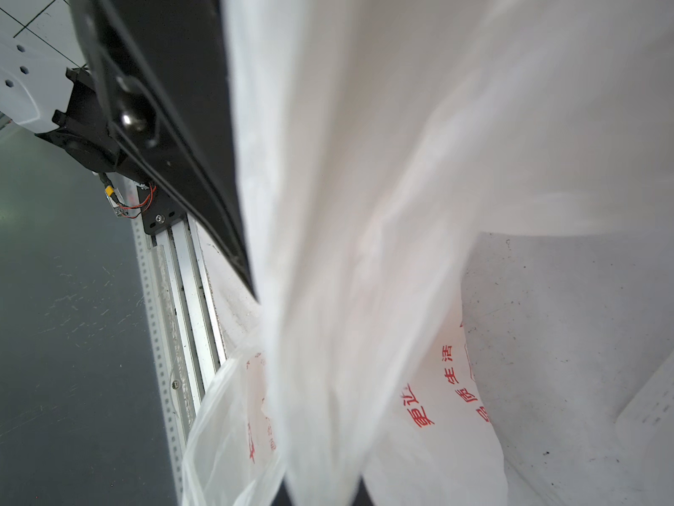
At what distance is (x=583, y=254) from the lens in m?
0.280

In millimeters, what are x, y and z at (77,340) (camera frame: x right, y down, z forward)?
(-391, 123, 400)

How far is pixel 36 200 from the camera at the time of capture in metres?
0.486

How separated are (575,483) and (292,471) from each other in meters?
0.306

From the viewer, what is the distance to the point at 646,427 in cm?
24.3

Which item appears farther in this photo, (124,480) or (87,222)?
(87,222)

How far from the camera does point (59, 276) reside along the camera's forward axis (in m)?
0.434

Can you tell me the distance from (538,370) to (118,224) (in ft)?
1.874

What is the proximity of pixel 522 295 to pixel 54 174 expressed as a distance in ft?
2.461

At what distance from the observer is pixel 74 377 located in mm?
388

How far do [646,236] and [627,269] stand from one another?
0.033 m

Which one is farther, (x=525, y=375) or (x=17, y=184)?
(x=17, y=184)

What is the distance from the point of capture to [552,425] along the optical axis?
0.846ft

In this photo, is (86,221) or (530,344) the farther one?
(86,221)

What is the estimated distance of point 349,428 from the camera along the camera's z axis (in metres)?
0.075

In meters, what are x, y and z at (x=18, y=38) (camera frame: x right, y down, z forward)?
(-0.278, -0.174, 0.227)

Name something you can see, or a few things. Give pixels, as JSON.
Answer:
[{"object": "handle", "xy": [343, 306]}]

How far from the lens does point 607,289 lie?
270mm
